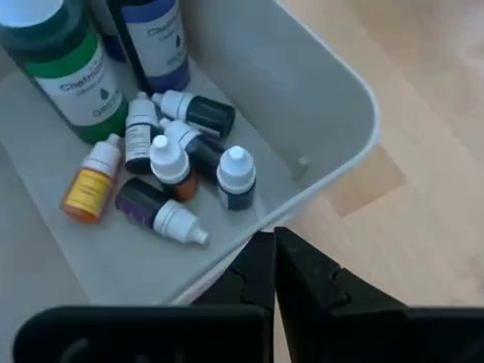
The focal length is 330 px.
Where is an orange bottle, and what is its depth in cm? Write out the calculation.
Location: (89, 192)
Edges: (76, 219), (115, 135)
Size in pixels = sqrt((115 - 76)^2 + (219 - 135)^2) = 93 px
True size ≈ 5.1 cm
Distance from the camera = focal length * true size / size in pixels = 330 * 5.1 / 93 = 18.1 cm
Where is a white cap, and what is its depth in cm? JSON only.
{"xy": [102, 160], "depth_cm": 17.3}
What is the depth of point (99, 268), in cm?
16.9
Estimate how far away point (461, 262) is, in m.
0.176
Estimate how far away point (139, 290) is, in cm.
16.6
